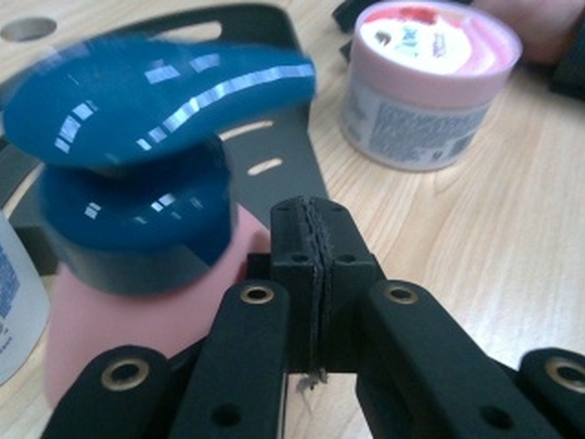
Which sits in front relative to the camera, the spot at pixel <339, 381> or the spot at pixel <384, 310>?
Going with the spot at pixel <384, 310>.
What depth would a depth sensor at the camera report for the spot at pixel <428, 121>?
It's 23.6 centimeters away.
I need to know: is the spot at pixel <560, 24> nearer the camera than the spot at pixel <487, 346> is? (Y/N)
N.
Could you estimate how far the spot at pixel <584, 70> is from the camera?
I'd say 31.4 centimeters.
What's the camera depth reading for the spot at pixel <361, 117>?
Depth: 25.7 centimeters.
